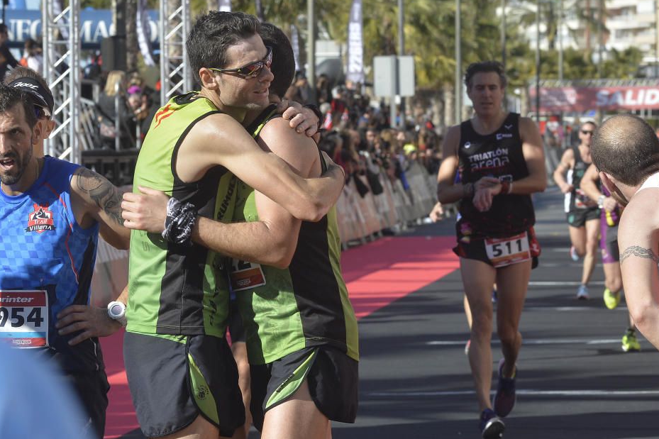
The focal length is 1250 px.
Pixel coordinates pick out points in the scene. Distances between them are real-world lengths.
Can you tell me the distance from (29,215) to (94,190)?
244 mm

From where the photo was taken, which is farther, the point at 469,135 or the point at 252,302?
the point at 469,135

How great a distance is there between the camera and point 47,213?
14.3 feet

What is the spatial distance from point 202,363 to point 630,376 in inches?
231

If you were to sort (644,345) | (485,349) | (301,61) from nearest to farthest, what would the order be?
1. (485,349)
2. (644,345)
3. (301,61)

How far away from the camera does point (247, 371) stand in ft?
18.2

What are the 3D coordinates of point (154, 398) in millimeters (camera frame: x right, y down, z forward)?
(-523, 534, 3731)

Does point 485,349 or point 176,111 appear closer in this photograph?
point 176,111

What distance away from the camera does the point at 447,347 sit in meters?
10.3

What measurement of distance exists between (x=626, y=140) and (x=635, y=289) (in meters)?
0.51

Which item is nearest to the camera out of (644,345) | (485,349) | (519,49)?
(485,349)

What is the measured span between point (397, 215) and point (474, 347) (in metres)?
17.6

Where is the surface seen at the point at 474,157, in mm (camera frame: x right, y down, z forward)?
(870, -371, 7490)

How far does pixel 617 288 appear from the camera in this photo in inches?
475

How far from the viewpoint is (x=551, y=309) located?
12926 millimetres

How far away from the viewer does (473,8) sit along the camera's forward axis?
5425 cm

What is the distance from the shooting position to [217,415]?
3718 mm

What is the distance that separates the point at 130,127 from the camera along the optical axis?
1892 centimetres

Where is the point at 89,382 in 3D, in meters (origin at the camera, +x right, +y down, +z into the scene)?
(-0.85, 0.57, 4.39)

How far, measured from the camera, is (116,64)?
61.3 feet

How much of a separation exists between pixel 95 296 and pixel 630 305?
26.8ft

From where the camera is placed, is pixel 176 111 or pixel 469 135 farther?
pixel 469 135

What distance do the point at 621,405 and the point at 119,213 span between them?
4469 millimetres
